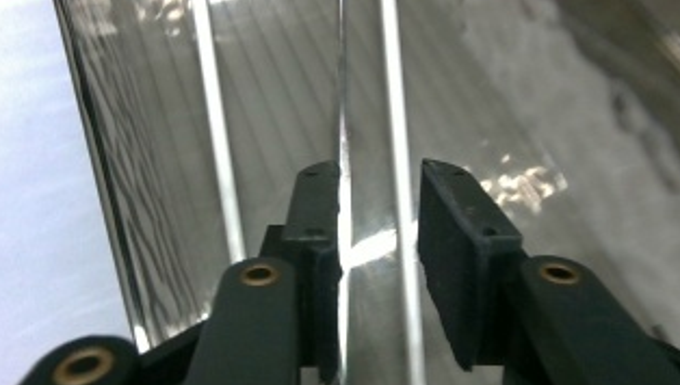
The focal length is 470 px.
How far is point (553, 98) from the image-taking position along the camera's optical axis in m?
0.178

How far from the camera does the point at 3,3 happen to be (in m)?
0.215

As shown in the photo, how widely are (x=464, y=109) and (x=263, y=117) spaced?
0.285 ft

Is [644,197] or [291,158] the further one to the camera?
[291,158]

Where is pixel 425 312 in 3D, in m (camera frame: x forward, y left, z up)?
(0.167, -0.030, -0.042)

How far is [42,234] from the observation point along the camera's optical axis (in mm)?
172

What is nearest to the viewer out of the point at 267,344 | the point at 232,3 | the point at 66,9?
the point at 267,344

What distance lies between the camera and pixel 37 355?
0.509 ft

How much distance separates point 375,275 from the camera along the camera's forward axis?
0.171 m

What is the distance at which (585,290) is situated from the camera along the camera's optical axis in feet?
0.216

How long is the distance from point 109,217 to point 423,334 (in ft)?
0.361

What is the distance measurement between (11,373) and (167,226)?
6.6 cm

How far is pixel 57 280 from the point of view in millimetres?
165

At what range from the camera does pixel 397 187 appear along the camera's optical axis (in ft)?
0.608

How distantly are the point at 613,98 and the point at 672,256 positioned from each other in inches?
2.98

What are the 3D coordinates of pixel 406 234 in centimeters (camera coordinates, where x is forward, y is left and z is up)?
(17.8, -2.5, -1.6)

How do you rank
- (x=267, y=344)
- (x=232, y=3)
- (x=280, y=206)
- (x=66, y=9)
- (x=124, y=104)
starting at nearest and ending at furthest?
(x=267, y=344)
(x=66, y=9)
(x=124, y=104)
(x=280, y=206)
(x=232, y=3)

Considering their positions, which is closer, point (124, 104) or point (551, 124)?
point (124, 104)

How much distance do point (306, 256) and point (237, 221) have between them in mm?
102

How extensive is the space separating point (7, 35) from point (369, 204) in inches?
7.12

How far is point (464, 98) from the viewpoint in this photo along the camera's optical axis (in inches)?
8.07

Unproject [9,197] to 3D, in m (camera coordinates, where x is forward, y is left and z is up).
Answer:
(0.177, 0.125, -0.002)

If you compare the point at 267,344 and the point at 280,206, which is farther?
the point at 280,206
